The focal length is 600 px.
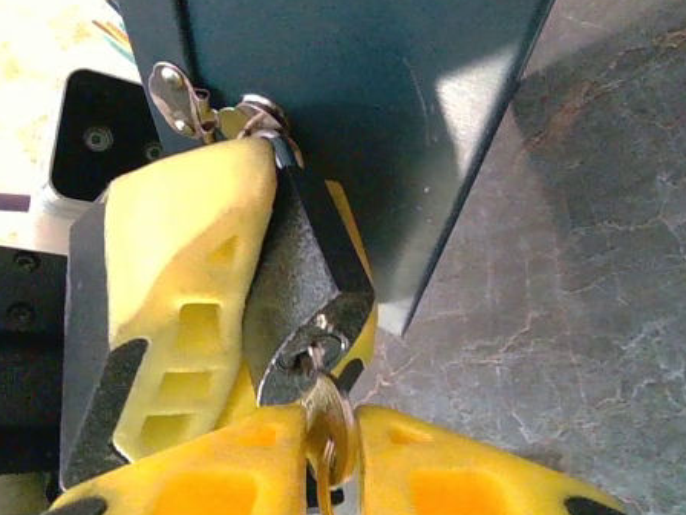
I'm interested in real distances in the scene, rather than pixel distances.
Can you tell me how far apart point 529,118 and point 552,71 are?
19 millimetres

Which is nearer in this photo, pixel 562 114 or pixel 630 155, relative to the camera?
pixel 630 155

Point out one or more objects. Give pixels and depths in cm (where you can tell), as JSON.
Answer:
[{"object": "padlock", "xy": [297, 282], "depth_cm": 9.4}, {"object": "key", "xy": [328, 417], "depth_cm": 9.4}, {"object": "upright blue tin", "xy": [356, 29]}]

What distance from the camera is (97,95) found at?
17.5cm

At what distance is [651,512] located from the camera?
16.0 cm

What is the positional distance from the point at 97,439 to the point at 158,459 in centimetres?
3.7

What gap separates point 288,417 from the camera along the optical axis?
0.283ft

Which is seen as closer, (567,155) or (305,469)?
(305,469)

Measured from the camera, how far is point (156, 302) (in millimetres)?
95

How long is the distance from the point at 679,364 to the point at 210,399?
12.2cm

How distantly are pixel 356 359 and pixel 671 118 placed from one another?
0.124 meters

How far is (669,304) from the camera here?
0.164 m

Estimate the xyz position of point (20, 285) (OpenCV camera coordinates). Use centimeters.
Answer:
(-7.9, 0.7, 14.5)

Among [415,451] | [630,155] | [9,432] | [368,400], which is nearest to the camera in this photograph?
[415,451]

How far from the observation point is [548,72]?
225 millimetres

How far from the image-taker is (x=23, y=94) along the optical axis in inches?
27.00

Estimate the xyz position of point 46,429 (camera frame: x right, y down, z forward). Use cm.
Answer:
(-6.6, 3.8, 13.4)

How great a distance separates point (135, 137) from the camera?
180 millimetres
